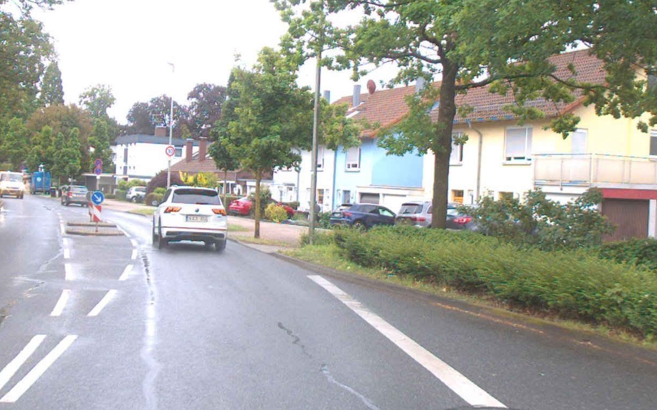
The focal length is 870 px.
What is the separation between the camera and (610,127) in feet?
119

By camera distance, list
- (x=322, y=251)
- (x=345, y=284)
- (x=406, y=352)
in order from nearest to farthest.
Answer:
(x=406, y=352)
(x=345, y=284)
(x=322, y=251)

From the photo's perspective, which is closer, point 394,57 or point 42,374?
point 42,374

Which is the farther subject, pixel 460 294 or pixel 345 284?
pixel 345 284

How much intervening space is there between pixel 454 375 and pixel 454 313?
4005 millimetres

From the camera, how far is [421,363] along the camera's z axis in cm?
812

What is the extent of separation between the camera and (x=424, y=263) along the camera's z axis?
14.2 metres

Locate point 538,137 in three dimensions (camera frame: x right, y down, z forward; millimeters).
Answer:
(8586, -2647, 36184)

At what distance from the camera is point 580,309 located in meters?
10.5

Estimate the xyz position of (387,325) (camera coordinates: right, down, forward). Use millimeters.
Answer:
(697, 1379, 10530)

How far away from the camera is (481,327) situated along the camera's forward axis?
34.0ft

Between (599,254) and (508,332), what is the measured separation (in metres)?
1.71

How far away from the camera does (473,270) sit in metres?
12.5

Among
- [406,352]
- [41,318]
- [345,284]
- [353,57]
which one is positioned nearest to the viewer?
[406,352]

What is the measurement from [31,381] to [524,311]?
651 centimetres

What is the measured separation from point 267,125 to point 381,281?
16.9m

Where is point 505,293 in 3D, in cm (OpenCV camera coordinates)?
(238, 113, 1184)

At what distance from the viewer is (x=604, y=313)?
10147 mm

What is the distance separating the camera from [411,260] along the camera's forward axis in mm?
14434

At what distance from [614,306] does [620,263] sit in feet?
1.56

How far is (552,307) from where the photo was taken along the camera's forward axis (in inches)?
436

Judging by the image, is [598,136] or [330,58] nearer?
[330,58]

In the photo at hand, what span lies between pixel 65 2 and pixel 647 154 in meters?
24.0
